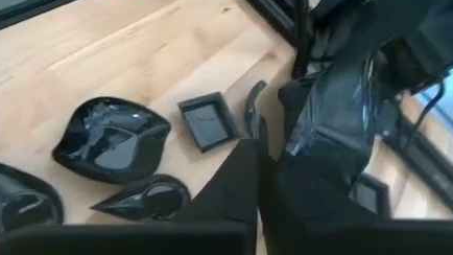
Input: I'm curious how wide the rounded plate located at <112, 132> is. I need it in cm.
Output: Something like 8.9 cm.
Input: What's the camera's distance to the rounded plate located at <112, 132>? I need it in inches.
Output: Somewhere near 12.2 in.
